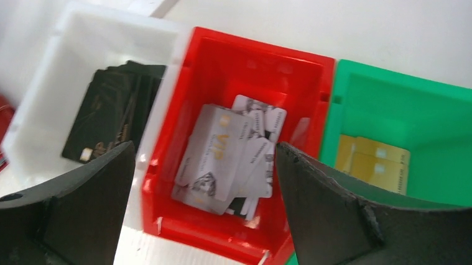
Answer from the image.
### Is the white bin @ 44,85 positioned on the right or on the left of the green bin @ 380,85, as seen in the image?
left

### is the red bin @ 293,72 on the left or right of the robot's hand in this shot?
right

